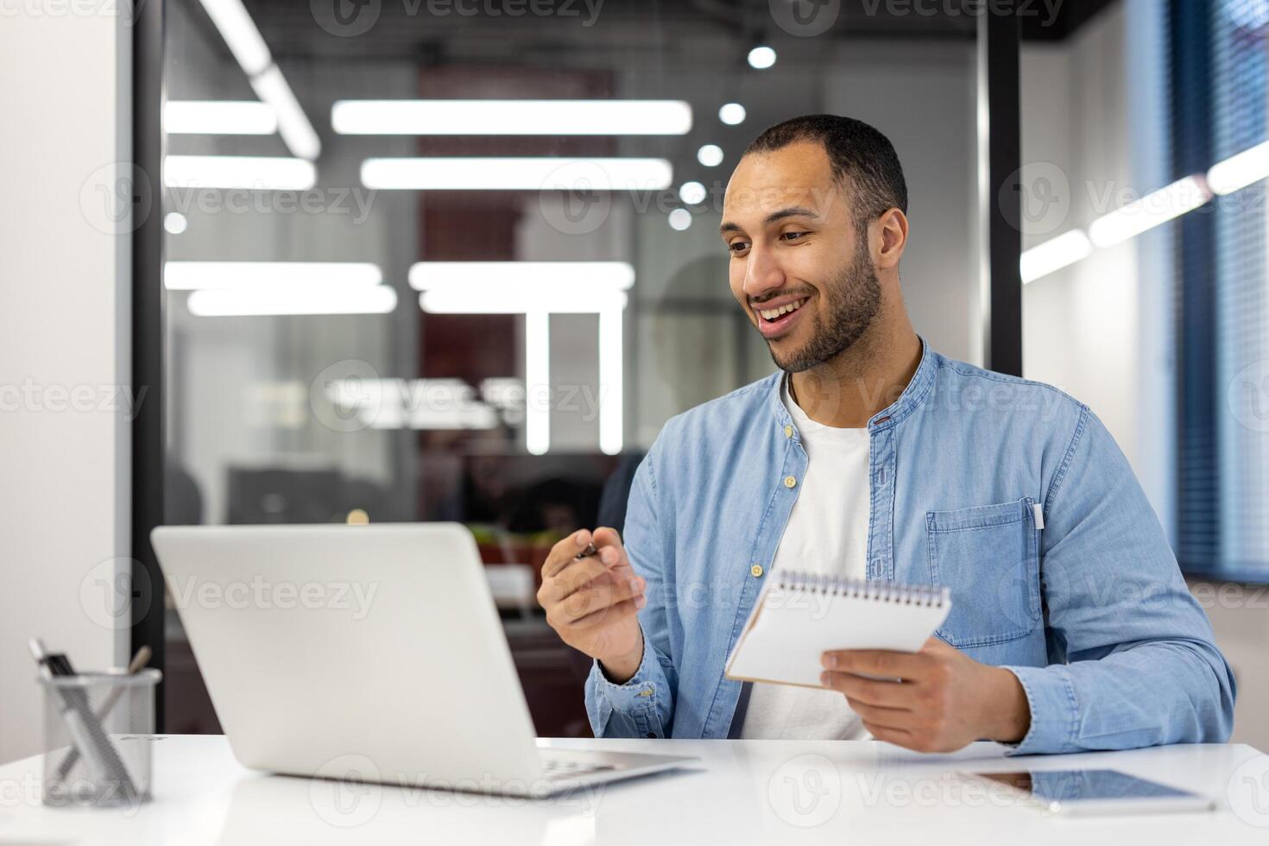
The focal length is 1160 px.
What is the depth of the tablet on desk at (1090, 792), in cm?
97.2
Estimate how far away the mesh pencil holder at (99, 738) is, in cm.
96.7
